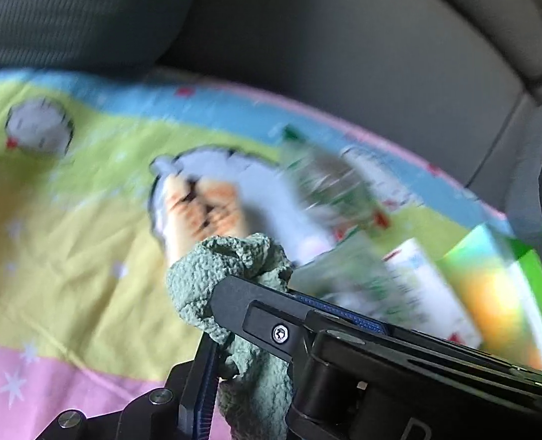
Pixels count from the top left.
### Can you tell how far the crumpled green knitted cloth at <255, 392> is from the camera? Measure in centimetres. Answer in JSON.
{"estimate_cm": 9.7}

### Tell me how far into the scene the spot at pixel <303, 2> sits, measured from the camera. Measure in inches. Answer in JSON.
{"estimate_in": 16.4}

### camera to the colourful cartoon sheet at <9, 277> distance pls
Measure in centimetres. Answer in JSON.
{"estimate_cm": 13.5}

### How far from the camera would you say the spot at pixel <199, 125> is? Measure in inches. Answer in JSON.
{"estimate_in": 12.2}

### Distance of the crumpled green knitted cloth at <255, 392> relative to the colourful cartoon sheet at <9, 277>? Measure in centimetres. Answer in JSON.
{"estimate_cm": 16.0}

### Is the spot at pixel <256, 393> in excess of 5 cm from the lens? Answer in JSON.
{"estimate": true}

